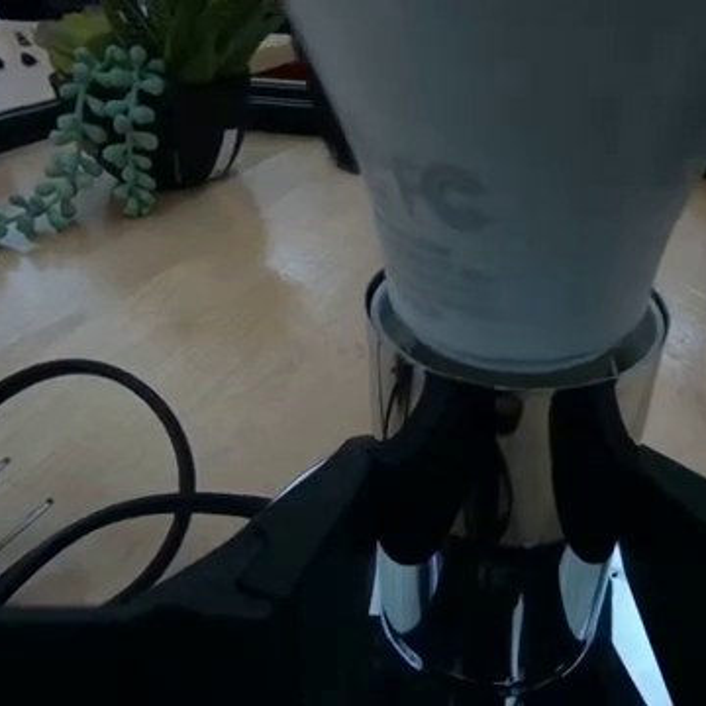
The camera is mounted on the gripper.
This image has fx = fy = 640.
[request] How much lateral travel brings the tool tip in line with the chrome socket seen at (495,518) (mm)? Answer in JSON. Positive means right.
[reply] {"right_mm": -2}
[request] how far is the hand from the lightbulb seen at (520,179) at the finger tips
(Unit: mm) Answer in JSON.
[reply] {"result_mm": 60}
